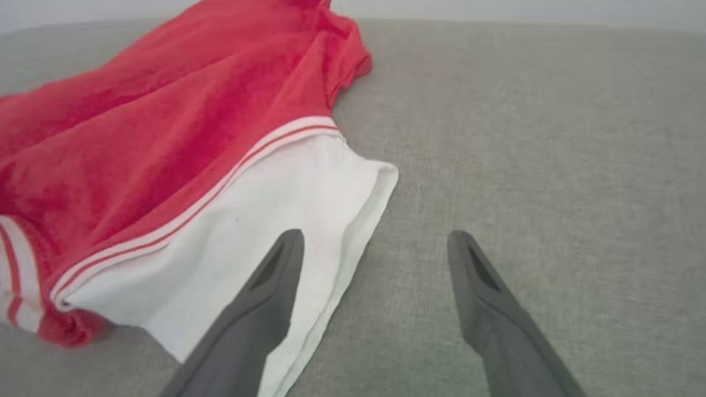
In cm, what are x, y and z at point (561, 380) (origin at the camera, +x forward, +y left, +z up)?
(6.3, -3.6, -3.2)

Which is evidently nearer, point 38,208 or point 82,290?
point 82,290

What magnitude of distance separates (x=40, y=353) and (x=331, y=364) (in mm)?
146

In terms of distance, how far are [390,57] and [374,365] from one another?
0.222 metres

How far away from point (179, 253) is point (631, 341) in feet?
0.648

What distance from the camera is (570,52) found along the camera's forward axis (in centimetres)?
26.7

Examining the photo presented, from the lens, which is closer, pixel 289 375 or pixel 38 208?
pixel 289 375

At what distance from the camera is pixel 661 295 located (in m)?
0.156

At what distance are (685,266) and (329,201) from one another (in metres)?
0.170

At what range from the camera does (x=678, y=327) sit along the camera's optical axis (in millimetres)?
149

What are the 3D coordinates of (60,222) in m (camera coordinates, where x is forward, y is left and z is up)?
(0.215, 0.167, -0.013)

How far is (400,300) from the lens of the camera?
6.69 inches

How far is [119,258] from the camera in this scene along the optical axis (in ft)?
0.541

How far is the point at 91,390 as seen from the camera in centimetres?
17.1

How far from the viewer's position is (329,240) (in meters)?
0.176

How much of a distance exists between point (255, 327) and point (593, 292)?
6.01 inches

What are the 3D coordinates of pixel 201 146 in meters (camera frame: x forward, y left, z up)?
(0.231, 0.094, 0.032)

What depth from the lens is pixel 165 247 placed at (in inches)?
6.65

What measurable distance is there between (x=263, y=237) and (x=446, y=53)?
0.202 m

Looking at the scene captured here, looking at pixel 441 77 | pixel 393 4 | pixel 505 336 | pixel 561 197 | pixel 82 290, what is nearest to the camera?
pixel 505 336

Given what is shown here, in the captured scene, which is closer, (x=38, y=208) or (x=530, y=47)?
(x=38, y=208)

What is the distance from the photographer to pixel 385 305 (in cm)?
17.0

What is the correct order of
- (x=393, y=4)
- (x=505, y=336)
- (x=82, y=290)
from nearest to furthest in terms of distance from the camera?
(x=505, y=336), (x=82, y=290), (x=393, y=4)
